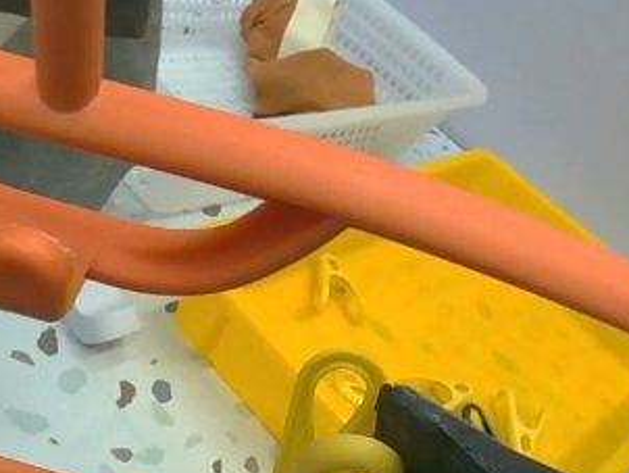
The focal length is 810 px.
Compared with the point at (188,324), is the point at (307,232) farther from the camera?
no
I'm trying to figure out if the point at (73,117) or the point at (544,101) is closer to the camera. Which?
point at (73,117)
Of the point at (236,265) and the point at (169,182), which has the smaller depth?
point at (236,265)
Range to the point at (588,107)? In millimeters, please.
789
